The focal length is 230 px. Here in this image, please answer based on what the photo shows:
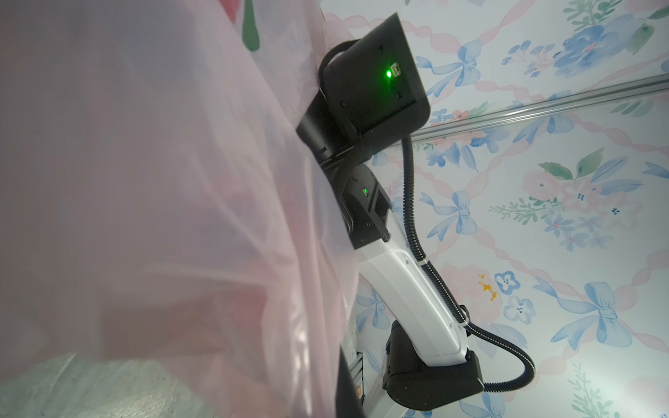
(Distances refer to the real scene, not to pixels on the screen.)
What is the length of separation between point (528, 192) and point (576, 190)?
0.109 m

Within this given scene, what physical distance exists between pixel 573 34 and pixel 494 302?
656 mm

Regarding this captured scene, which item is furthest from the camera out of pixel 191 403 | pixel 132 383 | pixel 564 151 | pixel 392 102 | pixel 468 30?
pixel 564 151

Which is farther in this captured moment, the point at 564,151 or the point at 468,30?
the point at 564,151

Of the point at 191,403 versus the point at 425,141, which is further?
the point at 425,141

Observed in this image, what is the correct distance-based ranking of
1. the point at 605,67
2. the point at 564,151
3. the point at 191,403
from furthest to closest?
the point at 564,151 → the point at 605,67 → the point at 191,403

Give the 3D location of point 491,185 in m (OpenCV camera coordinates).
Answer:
(0.535, -0.090, 0.769)

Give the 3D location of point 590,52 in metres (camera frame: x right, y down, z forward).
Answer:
(0.639, -0.373, 0.573)

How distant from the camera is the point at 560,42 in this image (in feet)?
1.812

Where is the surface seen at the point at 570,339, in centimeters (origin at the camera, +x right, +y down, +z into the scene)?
(63.6, 30.6, 61.3)

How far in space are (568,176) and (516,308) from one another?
0.397 metres

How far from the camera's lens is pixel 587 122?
0.697 meters

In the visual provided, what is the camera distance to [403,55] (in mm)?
135

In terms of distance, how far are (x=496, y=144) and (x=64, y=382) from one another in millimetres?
1036

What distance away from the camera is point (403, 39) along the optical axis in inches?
5.19

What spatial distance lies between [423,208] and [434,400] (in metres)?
0.641

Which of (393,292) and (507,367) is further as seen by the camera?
(507,367)

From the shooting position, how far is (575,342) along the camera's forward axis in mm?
608

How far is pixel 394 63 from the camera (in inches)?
5.43

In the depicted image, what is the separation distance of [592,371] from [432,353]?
0.660m

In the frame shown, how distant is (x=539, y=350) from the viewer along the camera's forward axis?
2.082 feet

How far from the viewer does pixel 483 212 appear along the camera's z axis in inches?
30.02

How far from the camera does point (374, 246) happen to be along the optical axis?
217 mm
